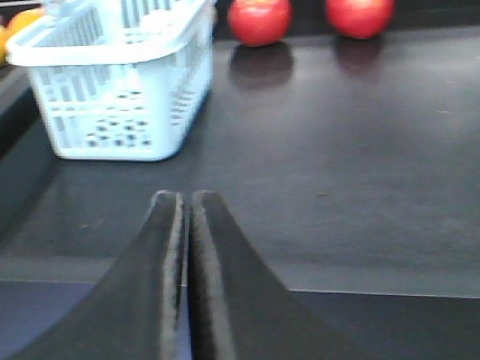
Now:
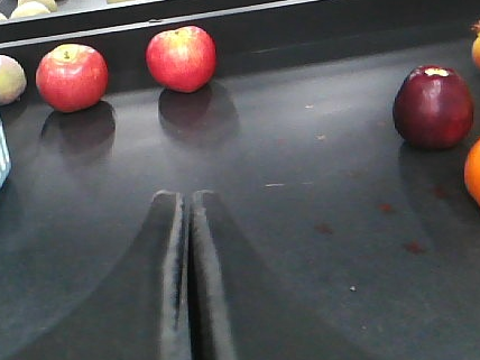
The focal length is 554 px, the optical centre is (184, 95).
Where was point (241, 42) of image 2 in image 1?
[414, 0]
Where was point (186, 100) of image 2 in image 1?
[359, 45]
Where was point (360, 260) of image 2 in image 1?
out of view
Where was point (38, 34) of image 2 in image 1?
out of view
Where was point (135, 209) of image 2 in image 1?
[319, 118]
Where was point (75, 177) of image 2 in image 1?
[265, 93]
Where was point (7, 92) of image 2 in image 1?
hidden
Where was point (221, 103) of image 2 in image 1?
[393, 50]
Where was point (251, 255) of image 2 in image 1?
on the gripper
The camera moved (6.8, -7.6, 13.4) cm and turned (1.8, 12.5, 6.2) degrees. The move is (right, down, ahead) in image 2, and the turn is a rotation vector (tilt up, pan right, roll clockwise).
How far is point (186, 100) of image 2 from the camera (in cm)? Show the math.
Same point in image 1: (359, 45)
Lens distortion: small
Without the rotation = (359, 45) rotated by (-1.8, -12.5, -6.2) degrees = (228, 53)
Parallax in y = 53 - 100 = -47 px
Pixels from centre = 53 - 95 = -42 px
Depth = (focal length * move down - pixels from centre * move ahead) / parallax = (554 * (-7.6) - (-42) * 13.4) / (-47) = (-4210.4 - (-562.8)) / (-47) = -3647.6 / (-47) = 77.6 cm
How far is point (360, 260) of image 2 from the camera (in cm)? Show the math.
Same point in image 1: out of view, so can't triangulate
Depth ≈ 46.1 cm
